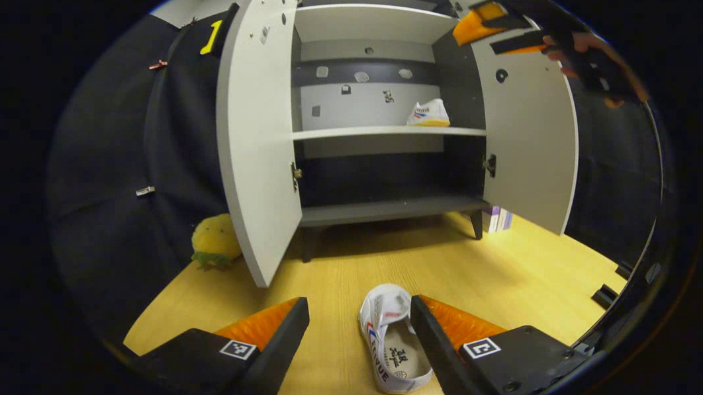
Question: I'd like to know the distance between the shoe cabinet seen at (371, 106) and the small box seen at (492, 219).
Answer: approximately 56.5 cm

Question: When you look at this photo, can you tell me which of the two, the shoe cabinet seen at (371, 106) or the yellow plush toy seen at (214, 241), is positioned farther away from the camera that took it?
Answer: the shoe cabinet

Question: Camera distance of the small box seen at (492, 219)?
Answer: approximately 52.1 cm

